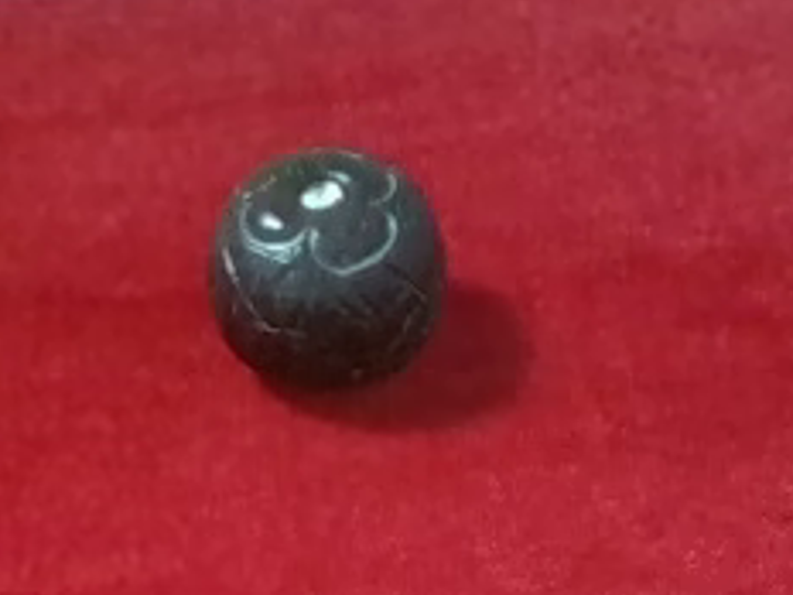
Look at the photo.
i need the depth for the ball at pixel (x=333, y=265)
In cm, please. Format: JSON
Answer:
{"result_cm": 49.5}
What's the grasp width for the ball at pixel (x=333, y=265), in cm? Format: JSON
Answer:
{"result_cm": 5.8}
